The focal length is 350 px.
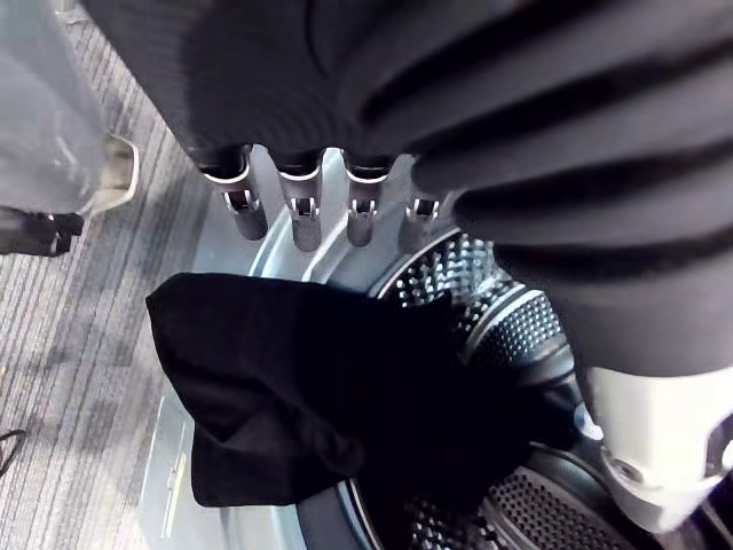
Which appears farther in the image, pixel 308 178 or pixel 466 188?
pixel 308 178

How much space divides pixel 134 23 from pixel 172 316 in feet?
0.658

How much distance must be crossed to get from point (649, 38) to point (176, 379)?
0.264 m

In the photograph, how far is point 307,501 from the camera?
0.803ft

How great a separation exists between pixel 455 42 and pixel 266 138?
0.053 metres

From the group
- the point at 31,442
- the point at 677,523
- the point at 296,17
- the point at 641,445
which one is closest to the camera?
the point at 296,17

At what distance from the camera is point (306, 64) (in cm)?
6.4

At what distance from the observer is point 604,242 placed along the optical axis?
6.1cm

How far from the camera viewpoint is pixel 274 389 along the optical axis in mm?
225

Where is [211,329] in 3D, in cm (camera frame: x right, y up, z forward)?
(-10.8, -2.9, 22.8)

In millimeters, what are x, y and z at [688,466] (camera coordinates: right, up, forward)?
(83, -48, 91)

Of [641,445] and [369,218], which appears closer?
[641,445]

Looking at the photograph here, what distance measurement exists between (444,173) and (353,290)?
9.15 inches

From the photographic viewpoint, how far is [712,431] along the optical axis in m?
0.084

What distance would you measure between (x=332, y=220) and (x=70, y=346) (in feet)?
1.237

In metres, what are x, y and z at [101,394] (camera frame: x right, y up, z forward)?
(-0.353, -0.140, 0.447)

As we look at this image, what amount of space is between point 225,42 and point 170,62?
0.013 m

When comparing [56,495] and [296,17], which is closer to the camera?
[296,17]

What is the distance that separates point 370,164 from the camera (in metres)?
0.124

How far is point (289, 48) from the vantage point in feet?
0.201

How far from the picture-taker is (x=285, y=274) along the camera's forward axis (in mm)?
327

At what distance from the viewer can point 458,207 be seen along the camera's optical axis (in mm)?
79

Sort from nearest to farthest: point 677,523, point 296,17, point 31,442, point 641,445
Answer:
point 296,17, point 641,445, point 677,523, point 31,442
